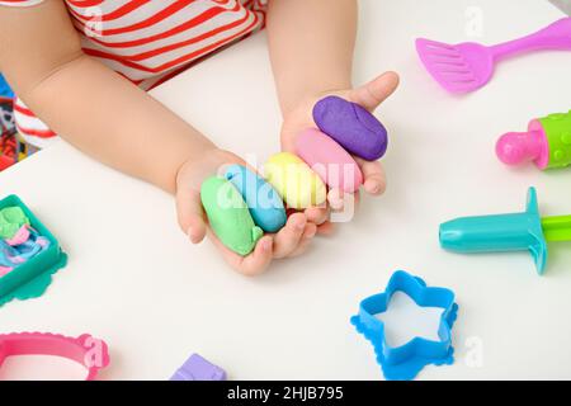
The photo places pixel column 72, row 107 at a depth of 31.4 in.
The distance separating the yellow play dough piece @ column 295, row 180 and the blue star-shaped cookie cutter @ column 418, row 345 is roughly 5.2 in.
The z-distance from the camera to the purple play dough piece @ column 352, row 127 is 28.4 in.
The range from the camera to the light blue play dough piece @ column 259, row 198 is 27.8 in.
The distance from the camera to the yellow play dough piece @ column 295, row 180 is 28.1 in.
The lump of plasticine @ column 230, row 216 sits 27.4 in from the camera.
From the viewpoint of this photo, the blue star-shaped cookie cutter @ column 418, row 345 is 26.5 in away.
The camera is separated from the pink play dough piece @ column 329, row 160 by 28.3 in.
